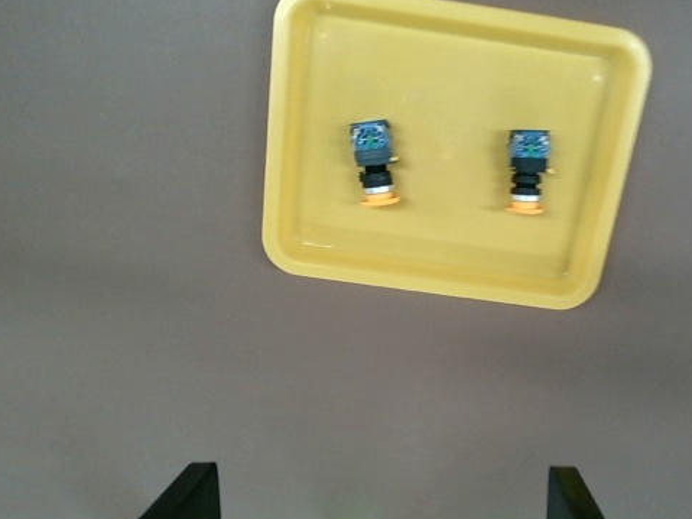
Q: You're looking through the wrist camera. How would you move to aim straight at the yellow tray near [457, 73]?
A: right: 43 mm, up: 207 mm
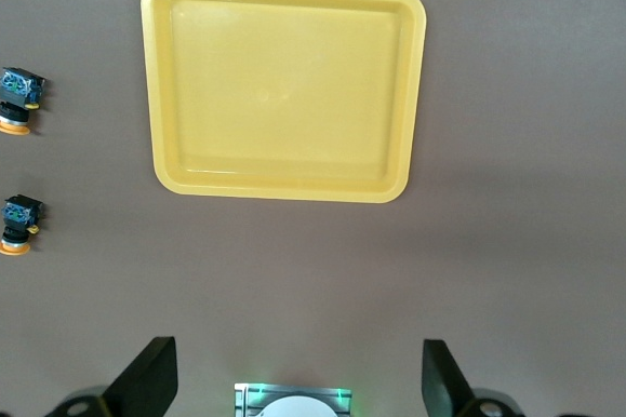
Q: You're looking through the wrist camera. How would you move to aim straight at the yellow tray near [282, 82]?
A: left: 50 mm, up: 163 mm
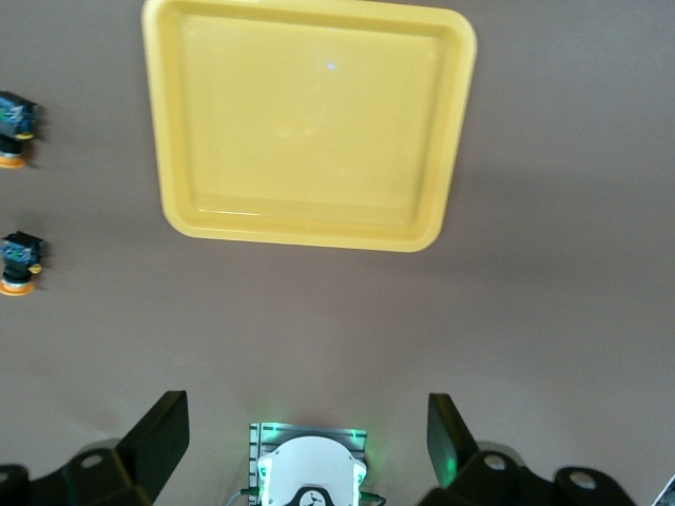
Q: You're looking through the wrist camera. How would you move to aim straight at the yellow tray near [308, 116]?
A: left: 22 mm, up: 181 mm
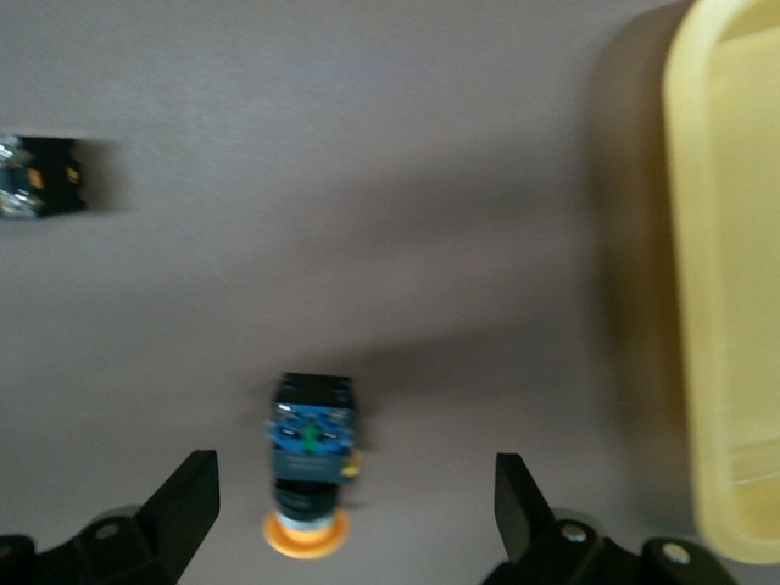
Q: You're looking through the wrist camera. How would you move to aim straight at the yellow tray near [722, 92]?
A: right: 146 mm, up: 138 mm
